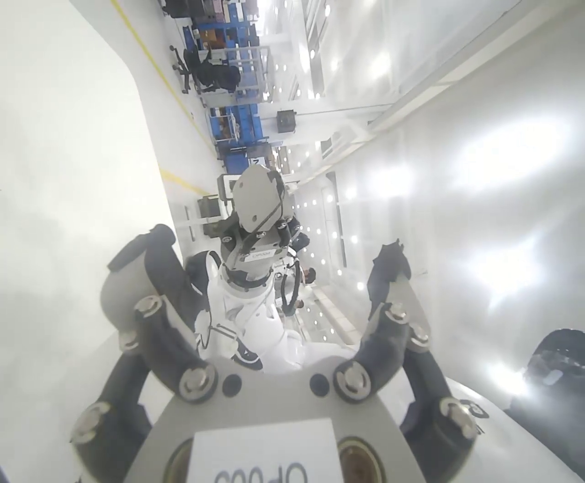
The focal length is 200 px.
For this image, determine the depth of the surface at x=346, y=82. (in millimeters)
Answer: 5057 millimeters
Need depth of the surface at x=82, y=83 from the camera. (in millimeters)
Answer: 321 millimeters
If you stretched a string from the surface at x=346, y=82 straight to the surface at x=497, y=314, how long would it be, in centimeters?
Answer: 556.5 centimeters
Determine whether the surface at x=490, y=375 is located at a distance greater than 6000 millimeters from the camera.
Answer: no
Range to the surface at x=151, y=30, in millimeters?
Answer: 2677 millimeters
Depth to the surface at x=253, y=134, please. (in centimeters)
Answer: 507.3 centimeters
